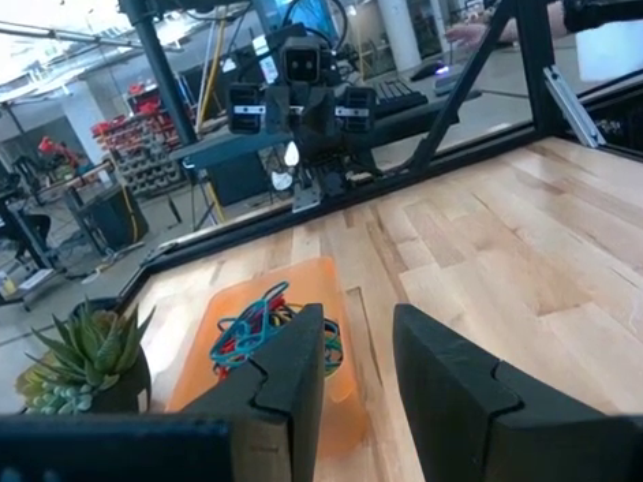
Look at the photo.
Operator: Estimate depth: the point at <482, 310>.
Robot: 295 millimeters
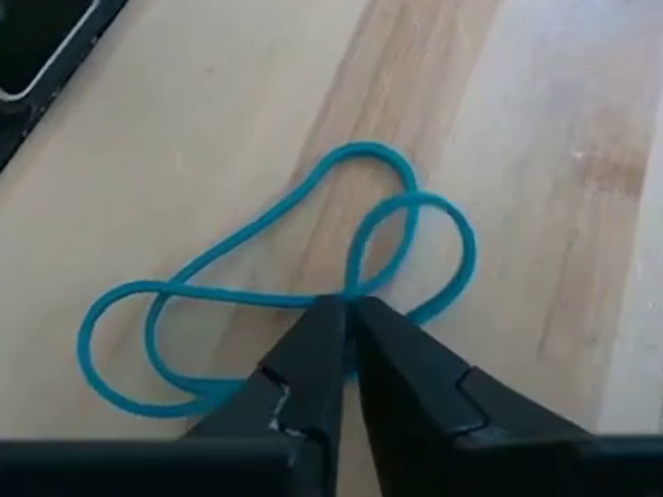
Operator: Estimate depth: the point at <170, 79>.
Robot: 140 millimeters
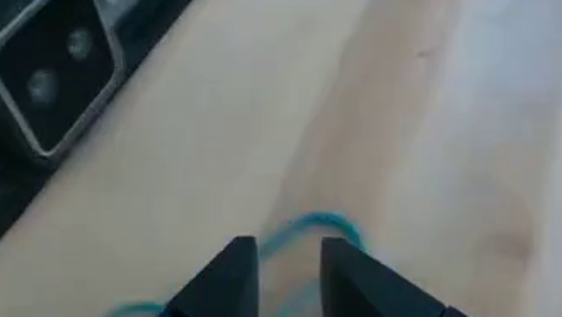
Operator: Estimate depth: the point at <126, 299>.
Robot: 147 millimeters
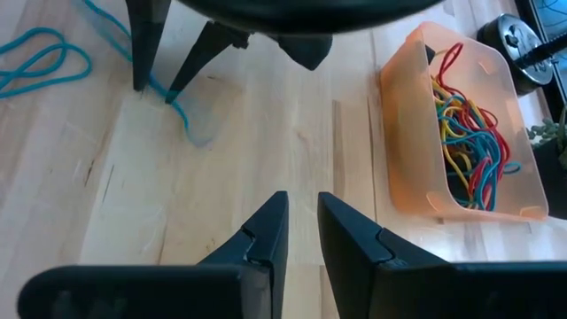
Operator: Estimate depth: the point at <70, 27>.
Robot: 210 millimeters
